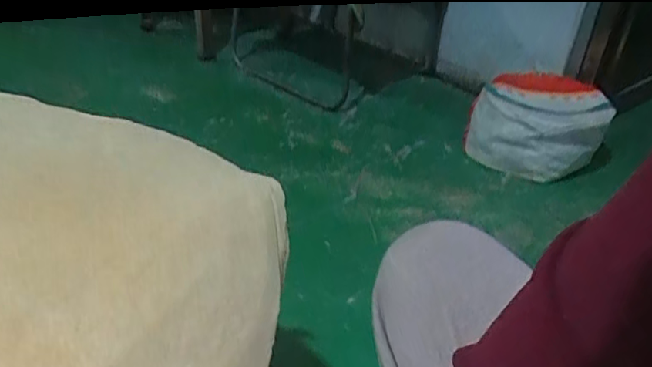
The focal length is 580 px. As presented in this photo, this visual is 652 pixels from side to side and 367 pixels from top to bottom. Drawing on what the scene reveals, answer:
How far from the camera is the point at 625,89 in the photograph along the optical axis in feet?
5.204

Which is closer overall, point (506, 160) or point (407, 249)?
point (407, 249)

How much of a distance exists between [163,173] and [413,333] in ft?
0.960

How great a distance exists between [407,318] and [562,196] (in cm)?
101.6

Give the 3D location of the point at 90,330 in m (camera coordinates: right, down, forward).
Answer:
(-0.183, 0.114, 0.450)

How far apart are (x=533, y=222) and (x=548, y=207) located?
0.075 meters

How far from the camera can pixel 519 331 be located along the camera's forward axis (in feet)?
0.793

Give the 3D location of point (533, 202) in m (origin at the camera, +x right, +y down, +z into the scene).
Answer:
(0.479, 0.044, 1.337)

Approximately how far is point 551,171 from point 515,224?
197mm

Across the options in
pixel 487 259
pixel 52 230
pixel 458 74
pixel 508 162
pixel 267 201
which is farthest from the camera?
pixel 458 74

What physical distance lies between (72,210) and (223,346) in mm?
211

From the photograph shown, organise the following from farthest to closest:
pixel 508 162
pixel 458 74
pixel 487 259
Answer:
pixel 458 74, pixel 508 162, pixel 487 259

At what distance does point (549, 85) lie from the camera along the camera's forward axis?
1.504m

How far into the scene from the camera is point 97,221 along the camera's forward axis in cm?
55.1

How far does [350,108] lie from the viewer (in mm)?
1685

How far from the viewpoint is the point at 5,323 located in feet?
1.430

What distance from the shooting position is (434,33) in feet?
6.186

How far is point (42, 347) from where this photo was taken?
0.422 meters

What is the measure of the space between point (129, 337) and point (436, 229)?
27.3 centimetres

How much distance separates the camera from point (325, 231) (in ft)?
3.978

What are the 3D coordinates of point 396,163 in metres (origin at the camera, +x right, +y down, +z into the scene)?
(0.179, -0.050, 1.471)

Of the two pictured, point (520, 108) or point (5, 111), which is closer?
point (5, 111)

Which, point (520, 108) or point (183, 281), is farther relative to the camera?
point (520, 108)
